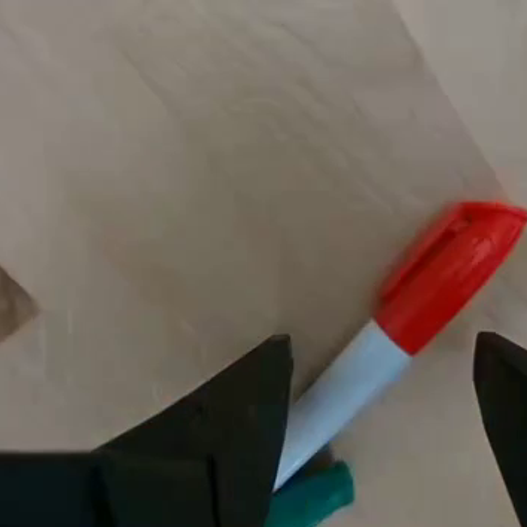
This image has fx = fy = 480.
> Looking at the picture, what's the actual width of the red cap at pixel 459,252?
About 0.015 m.
